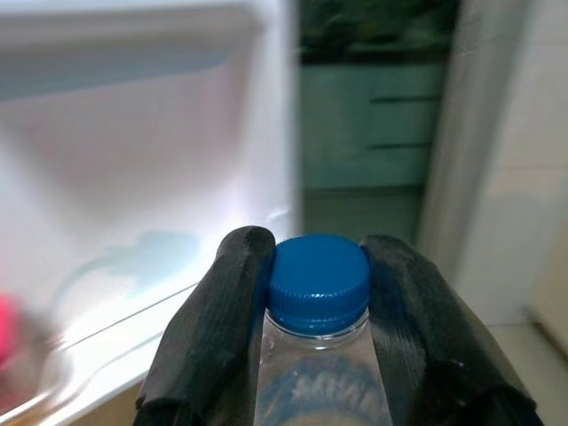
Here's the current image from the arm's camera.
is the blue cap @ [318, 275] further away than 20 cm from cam No
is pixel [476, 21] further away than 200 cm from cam No
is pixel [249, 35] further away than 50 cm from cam No
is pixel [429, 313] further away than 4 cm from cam Yes
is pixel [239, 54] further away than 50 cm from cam No
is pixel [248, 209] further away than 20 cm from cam Yes
